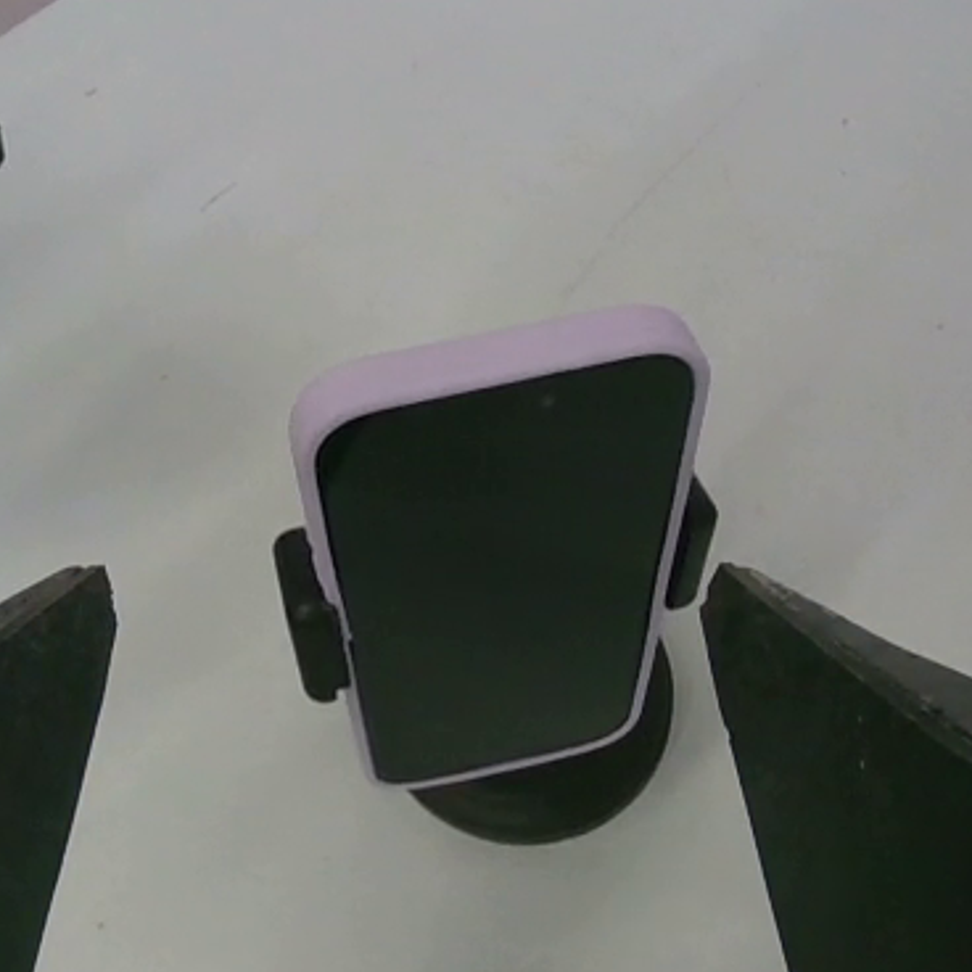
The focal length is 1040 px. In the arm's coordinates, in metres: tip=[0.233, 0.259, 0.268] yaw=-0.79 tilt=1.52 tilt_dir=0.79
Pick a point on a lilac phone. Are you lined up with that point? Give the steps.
Lilac phone: at (492, 479)
Spot straight below the gripper: (520, 950)
Offset right in the picture ~ 0.011 m, ignoring height (the point only appears left of the landing spot because of the viewpoint)
Offset up in the picture ~ 0.040 m
Picture right, in the arm's axes = (cos(yaw), sin(yaw)) = (cos(-0.79), sin(-0.79)) = (0.704, -0.710)
Picture up, in the arm's axes = (-sin(yaw), cos(yaw)) = (0.710, 0.704)
Move = offset right * picture right + offset up * picture up = 0.011 * (0.704, -0.710) + 0.040 * (0.710, 0.704) = (0.036, 0.020) m
New position = tip + move = (0.233, 0.259) + (0.036, 0.020) = (0.269, 0.279) m
Length of the move = sqrt(0.036**2 + 0.020**2) = 0.041 m
Lined up (within 0.02 m)? 0.041 >= 0.02, so no
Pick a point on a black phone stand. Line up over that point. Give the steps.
Black phone stand: at (545, 804)
Spot straight below the gripper: (520, 950)
Offset right in the picture ~ 0.012 m
Offset up in the picture ~ 0.045 m
Picture right, in the arm's axes = (cos(yaw), sin(yaw)) = (cos(-0.79), sin(-0.79)) = (0.704, -0.710)
Picture up, in the arm's axes = (-sin(yaw), cos(yaw)) = (0.710, 0.704)
Move = offset right * picture right + offset up * picture up = 0.012 * (0.704, -0.710) + 0.045 * (0.710, 0.704) = (0.040, 0.023) m
New position = tip + move = (0.233, 0.259) + (0.040, 0.023) = (0.273, 0.282) m
Length of the move = sqrt(0.040**2 + 0.023**2) = 0.046 m
Already lined up (within 0.02 m)? 0.046 >= 0.02, so no
